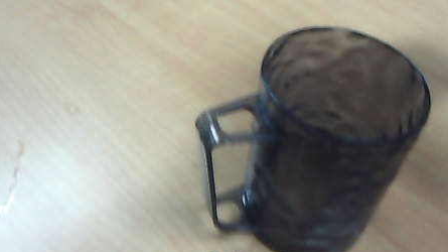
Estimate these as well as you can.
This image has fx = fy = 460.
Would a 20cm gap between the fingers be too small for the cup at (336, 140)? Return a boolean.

False

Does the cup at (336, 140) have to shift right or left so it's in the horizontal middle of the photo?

left

